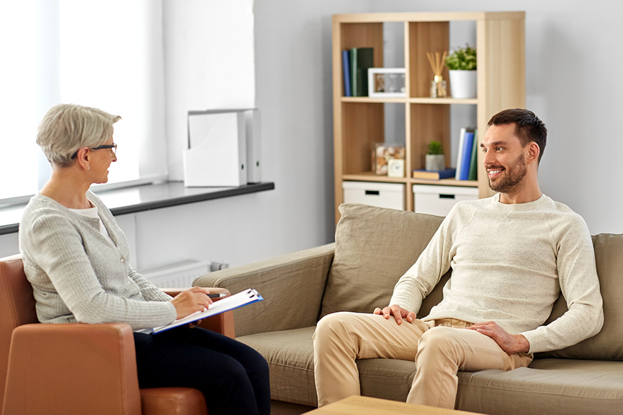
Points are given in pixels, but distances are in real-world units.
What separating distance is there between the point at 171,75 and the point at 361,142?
1305 millimetres

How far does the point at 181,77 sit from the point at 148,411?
12.5ft

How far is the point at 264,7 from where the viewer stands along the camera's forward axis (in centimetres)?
714

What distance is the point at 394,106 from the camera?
8467 millimetres

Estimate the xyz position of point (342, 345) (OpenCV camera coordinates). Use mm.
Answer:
(89, 389, 4151)

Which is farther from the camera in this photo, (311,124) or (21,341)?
(311,124)

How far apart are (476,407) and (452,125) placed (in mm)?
4363

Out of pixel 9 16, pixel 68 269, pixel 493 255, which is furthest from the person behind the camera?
pixel 9 16

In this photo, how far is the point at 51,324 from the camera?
3599 millimetres

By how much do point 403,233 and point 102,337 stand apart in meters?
1.88

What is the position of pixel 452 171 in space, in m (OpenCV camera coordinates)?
(0.73, -0.19, 7.67)

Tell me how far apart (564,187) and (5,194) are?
3.00 metres

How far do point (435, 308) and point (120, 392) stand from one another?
1.30 meters

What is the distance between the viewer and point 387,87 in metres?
7.70

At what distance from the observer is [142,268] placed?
6.34m

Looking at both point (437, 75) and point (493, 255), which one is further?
point (437, 75)

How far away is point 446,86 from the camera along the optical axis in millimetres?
7802

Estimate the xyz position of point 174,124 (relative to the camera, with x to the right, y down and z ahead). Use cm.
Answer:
(-68, -41, 737)

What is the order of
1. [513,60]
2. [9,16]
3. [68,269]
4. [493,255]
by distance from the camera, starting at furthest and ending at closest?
[513,60] → [9,16] → [493,255] → [68,269]

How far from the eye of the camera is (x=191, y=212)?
6702 mm

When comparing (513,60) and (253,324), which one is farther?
(513,60)

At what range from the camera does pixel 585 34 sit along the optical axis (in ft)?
24.2

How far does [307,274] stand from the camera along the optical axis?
525cm
